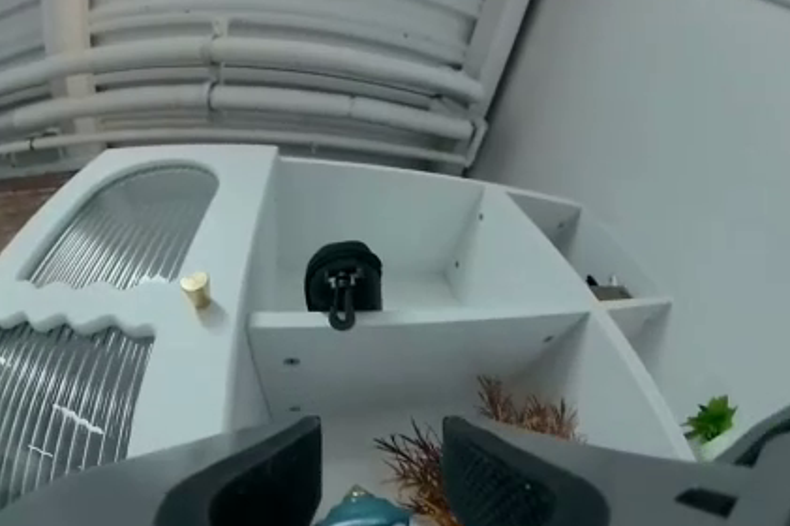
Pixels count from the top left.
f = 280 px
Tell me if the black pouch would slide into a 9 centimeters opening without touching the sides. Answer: yes
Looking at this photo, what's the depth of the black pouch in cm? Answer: The black pouch sits about 20.2 centimeters away.
